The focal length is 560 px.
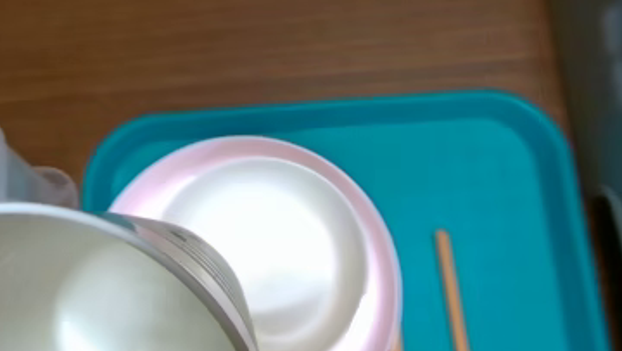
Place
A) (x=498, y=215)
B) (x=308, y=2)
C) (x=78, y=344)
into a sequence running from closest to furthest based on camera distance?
(x=78, y=344), (x=498, y=215), (x=308, y=2)

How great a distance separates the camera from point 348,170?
1.195 feet

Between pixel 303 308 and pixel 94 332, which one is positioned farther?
pixel 303 308

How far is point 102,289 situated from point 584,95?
12.64 inches

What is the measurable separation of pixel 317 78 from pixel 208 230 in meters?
0.127

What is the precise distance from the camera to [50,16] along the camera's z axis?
40.2 centimetres

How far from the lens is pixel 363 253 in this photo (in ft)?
1.112

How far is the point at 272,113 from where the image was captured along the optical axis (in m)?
0.362

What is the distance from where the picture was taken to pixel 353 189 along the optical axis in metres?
0.339

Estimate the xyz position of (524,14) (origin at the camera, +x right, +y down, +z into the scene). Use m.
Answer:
(0.145, -0.110, 0.402)

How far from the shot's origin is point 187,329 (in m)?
0.147

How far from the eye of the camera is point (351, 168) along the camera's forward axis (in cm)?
36.5

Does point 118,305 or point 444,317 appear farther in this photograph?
point 444,317

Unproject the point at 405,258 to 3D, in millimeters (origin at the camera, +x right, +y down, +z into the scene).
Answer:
(56, 51, 348)

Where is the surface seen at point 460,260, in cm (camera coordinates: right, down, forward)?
(8.9, 5.1, 34.7)

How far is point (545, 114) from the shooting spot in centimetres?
36.1

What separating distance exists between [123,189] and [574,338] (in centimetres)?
28.8

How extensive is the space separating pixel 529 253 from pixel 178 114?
23.5 cm

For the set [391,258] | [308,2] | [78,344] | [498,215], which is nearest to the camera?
[78,344]

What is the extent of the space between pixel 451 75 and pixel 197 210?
0.628 feet

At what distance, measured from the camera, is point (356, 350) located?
324 millimetres

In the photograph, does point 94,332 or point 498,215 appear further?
point 498,215

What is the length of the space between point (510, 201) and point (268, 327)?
0.168 m
